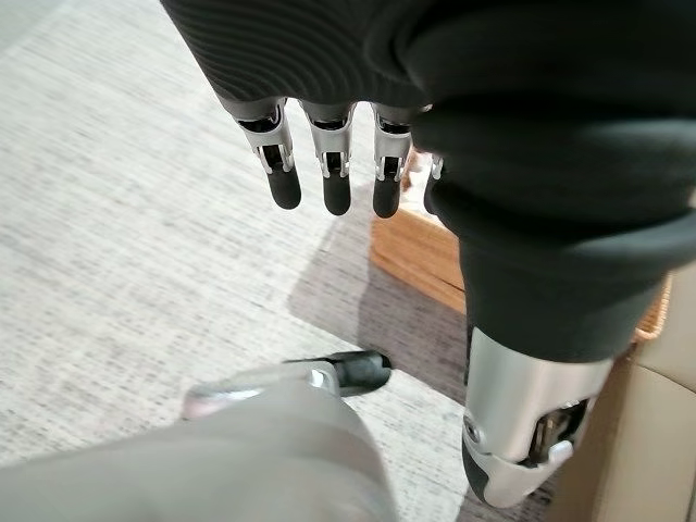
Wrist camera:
| point (128, 343) depth from viewpoint | 53.7 centimeters. |
| deeper of point (342, 53) and point (601, 477) | Point (601, 477). |
| distance camera to point (195, 24) | 6.8 centimeters. |
| point (248, 352) depth | 55.3 centimeters. |
| estimated depth of point (203, 45) | 7.4 centimeters. |
| depth to point (211, 54) | 7.7 centimeters. |
| point (211, 54) distance from point (342, 53) | 3.3 centimeters. |
